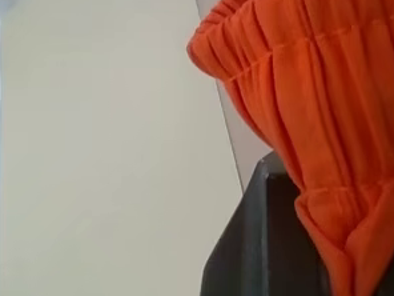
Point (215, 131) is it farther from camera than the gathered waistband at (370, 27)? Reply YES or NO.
YES

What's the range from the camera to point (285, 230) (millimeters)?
63 mm

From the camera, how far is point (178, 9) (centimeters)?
47 cm

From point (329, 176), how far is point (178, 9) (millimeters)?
430 mm

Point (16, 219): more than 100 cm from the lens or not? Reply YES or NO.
NO

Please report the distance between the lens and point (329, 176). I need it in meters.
0.06 m

